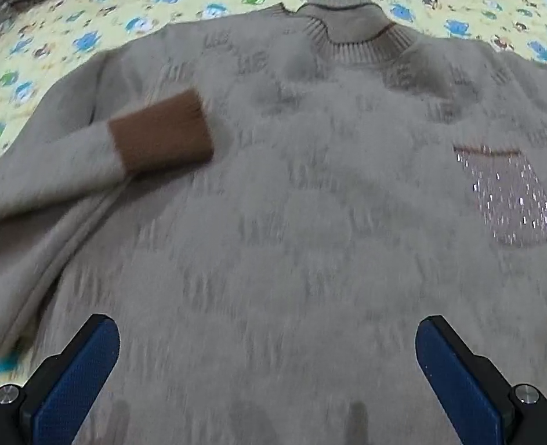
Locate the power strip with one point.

can't see any power strip

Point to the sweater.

x=333, y=242

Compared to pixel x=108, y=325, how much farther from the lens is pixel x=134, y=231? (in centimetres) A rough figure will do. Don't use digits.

ten centimetres

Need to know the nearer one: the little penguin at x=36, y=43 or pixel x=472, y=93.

not visible

